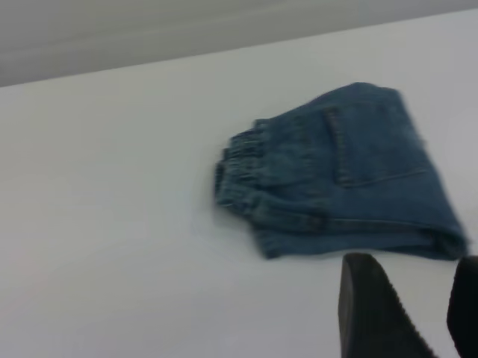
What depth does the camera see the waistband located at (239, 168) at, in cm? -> about 56.1 cm
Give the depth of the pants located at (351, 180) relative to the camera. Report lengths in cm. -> about 55.8 cm
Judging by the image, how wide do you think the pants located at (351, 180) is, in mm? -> about 284 mm
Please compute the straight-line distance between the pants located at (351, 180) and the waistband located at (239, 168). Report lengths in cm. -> about 13.7 cm
